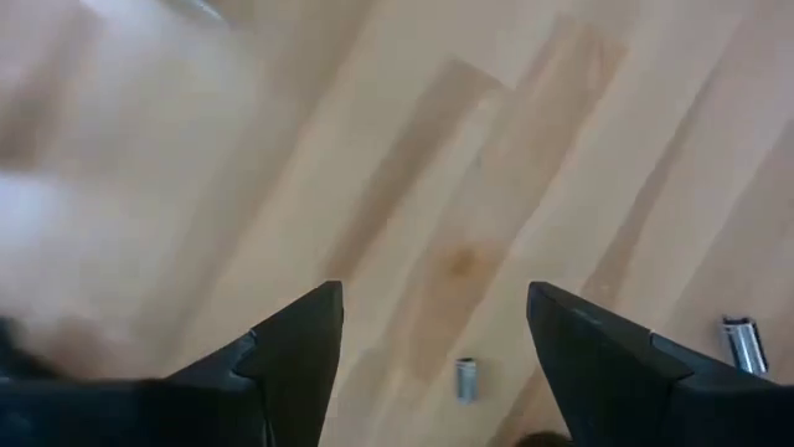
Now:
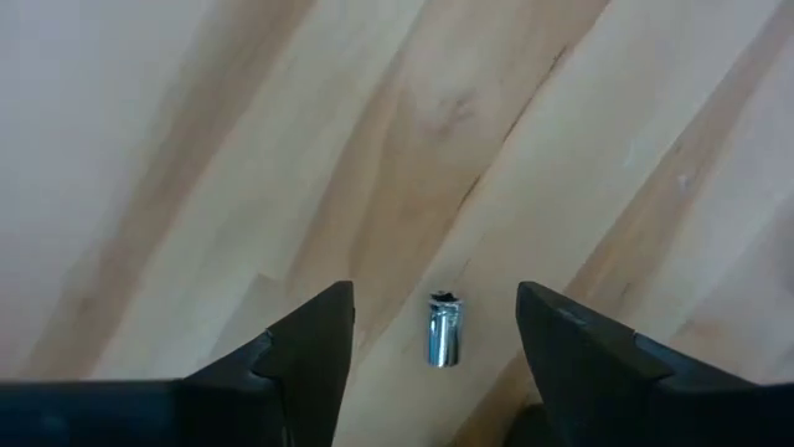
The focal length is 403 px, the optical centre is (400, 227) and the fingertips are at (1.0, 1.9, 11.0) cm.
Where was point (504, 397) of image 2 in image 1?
[513, 426]
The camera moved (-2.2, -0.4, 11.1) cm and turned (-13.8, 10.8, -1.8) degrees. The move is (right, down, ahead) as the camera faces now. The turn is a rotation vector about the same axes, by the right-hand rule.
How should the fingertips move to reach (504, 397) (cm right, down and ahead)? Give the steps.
Same point in image 1: (513, 426)
Lens distortion: small
With the camera's turn undone = (513, 426) rotated by (13.8, -10.8, 1.8) degrees = (424, 314)
Parallax in y = 314 − 397 = -83 px
Pixels from centre = 314 − 227 = 87 px
Depth = (focal length × move down − pixels from centre × move ahead) / parallax = (403 × (-0.4) − 87 × 11.1) / (-83) = (-161.2 − 965.7) / (-83) = -1126.9 / (-83) = 13.6 cm
Right of the camera = (x − centre x) × depth / focal length = (504 − 400) × 13.6 / 403 = 3.5 cm
Down from the camera = (y − centre y) × depth / focal length = (397 − 227) × 13.6 / 403 = 5.7 cm
Offset = (right, down, depth) − fingertips = (3.5, 5.7, 13.6) − (1.0, 1.9, 11.0) = (2.5, 3.8, 2.6) cm
If I closed now, would that point be between the fingertips? no
